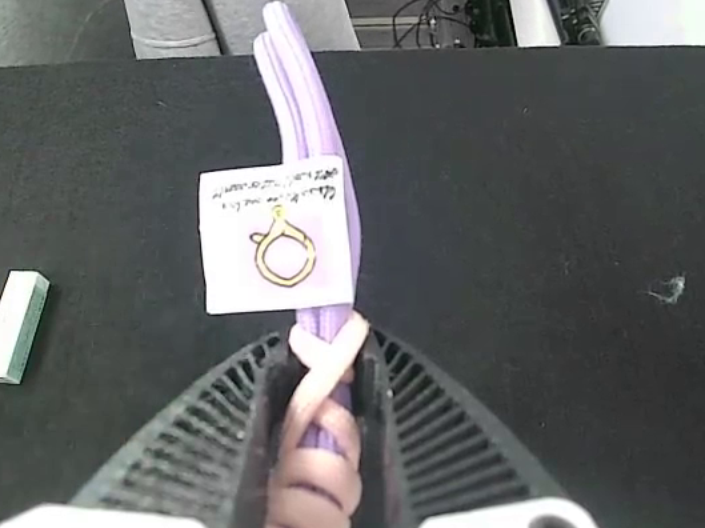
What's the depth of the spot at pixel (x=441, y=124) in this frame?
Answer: approximately 38.0 cm
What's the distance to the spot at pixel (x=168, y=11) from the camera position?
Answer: approximately 46.8 cm
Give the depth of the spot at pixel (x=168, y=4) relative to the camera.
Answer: approximately 46.5 cm
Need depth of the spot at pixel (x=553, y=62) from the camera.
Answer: approximately 39.1 cm
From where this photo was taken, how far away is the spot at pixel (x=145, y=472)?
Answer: approximately 9.6 cm
